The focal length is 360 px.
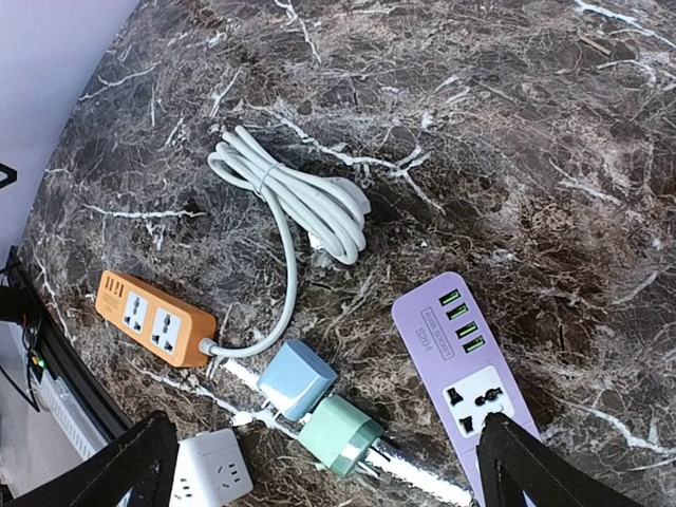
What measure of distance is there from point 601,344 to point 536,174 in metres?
0.125

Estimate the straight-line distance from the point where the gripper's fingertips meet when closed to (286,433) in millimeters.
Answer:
188

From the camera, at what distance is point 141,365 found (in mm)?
336

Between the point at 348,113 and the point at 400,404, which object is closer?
the point at 400,404

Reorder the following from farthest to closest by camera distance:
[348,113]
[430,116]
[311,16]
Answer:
[311,16] → [348,113] → [430,116]

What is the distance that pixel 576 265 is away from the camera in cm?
20.0

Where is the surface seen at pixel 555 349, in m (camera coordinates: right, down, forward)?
(0.146, 0.060, 0.196)

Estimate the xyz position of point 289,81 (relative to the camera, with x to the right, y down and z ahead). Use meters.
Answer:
(-0.038, -0.172, 0.331)

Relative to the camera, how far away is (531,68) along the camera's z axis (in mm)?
236

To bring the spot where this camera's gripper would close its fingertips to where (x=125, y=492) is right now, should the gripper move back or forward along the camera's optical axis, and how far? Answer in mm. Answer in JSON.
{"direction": "back", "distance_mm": 31}

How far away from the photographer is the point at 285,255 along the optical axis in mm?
290

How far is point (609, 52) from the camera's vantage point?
20.7cm

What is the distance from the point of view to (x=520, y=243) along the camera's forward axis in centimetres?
21.9

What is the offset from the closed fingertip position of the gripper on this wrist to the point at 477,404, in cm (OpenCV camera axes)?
(8.5, 3.3, 8.9)

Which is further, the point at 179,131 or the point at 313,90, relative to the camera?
the point at 179,131

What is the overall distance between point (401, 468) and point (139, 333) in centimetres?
25.3

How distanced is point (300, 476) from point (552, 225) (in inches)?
10.22

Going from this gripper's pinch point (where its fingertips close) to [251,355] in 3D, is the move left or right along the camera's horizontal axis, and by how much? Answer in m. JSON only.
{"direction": "left", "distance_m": 0.061}

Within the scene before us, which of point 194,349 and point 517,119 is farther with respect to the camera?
point 194,349

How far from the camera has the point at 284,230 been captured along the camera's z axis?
10.72 inches

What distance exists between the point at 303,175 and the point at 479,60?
17.9cm

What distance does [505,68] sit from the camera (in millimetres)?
245

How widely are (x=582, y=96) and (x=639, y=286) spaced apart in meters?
0.149

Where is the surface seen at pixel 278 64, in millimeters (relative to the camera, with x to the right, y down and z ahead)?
(-52, -200, 345)

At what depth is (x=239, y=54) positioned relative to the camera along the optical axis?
37.7cm

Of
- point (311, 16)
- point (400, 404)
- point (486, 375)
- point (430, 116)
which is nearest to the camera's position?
point (486, 375)

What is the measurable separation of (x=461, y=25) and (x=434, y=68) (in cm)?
5.8
